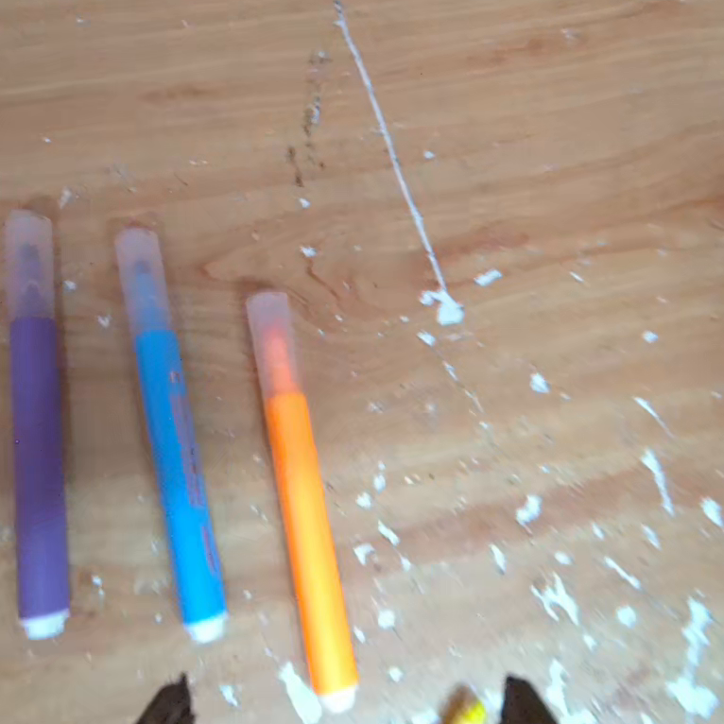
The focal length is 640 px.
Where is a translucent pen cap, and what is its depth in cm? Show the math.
Location: (270, 310)
Edges: (265, 291), (284, 393)
Size in the image = sqrt((284 - 265)^2 + (393 - 291)^2) = 104 px
Actual size ≈ 3.6 cm
Distance = focal length * actual size / size in the image = 640 * 3.6 / 104 = 22.2 cm
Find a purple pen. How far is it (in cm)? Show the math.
Location: (43, 566)
Edges: (29, 212), (45, 638)
Size in the image = sqrt((45 - 29)^2 + (638 - 212)^2) = 426 px
Actual size ≈ 13.6 cm
Distance = focal length * actual size / size in the image = 640 * 13.6 / 426 = 20.4 cm
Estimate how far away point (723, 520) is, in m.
0.245
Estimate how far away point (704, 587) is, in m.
0.239
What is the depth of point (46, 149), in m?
0.244
